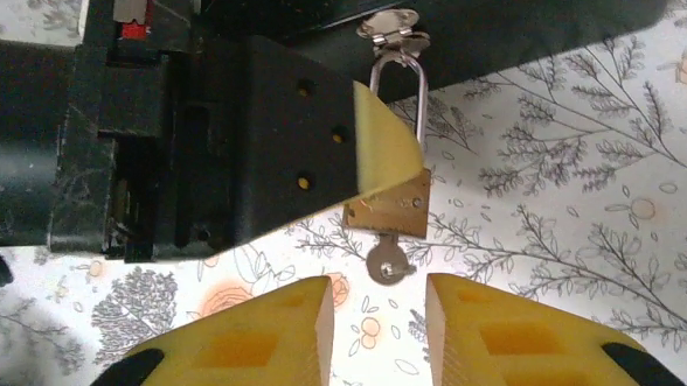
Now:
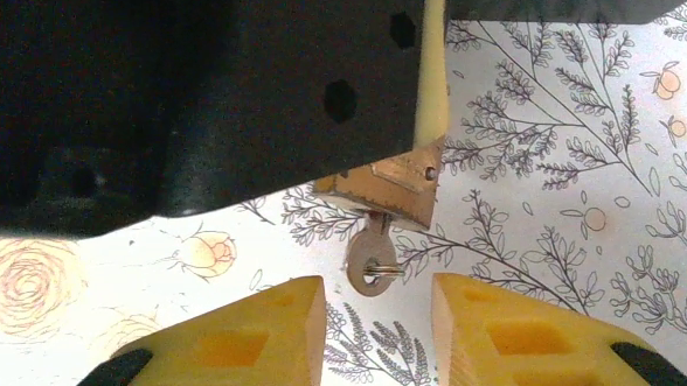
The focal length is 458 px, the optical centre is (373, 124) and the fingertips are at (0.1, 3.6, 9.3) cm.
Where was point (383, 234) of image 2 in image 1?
[393, 247]
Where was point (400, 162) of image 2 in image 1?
[386, 200]
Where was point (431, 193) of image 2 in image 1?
[423, 215]
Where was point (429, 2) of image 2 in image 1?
[357, 113]
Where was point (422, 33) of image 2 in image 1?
[355, 131]
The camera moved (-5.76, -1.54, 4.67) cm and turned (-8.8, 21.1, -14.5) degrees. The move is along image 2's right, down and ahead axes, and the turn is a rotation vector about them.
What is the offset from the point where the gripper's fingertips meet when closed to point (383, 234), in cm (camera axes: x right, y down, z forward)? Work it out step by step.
Match in image 1: (393, 247)
Lens distortion: small
Corrected for the turn = (393, 247) rotated by (8.8, -21.1, 14.5) degrees = (198, 159)
Parallax in x = 198 - 383 = -185 px
Pixels from centre = 198 - 373 = -175 px
Depth = (focal length * move right - pixels from centre * move ahead) / parallax = (458 * (-5.76) - (-175) * 4.67) / (-185) = (-2638.08 - (-817.25)) / (-185) = -1820.83 / (-185) = 9.8 cm
Right of the camera = (x - centre x) * depth / focal length = (383 - 373) * 9.8 / 458 = 0.2 cm
Down from the camera = (y - centre y) * depth / focal length = (234 - 124) * 9.8 / 458 = 2.4 cm
Offset = (right, down, depth) - fingertips = (0.2, 2.4, 9.8) - (0.1, 3.6, 9.3) = (0.1, -1.2, 0.5) cm
Is that point where the fingertips would close? maybe
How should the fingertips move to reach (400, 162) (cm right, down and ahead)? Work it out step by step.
Match in image 1: (386, 200)
Lens distortion: small
Corrected for the turn = (386, 200) rotated by (8.8, -21.1, 14.5) degrees = (202, 110)
Parallax in x = 202 - 400 = -198 px
Pixels from centre = 202 - 373 = -171 px
Depth = (focal length * move right - pixels from centre * move ahead) / parallax = (458 * (-5.76) - (-171) * 4.67) / (-198) = (-2638.08 - (-798.57)) / (-198) = -1839.51 / (-198) = 9.3 cm
Right of the camera = (x - centre x) * depth / focal length = (400 - 373) * 9.3 / 458 = 0.5 cm
Down from the camera = (y - centre y) * depth / focal length = (162 - 124) * 9.3 / 458 = 0.8 cm
Offset = (right, down, depth) - fingertips = (0.5, 0.8, 9.3) - (0.1, 3.6, 9.3) = (0.4, -2.8, 0.0) cm
Is that point where the fingertips would close? no
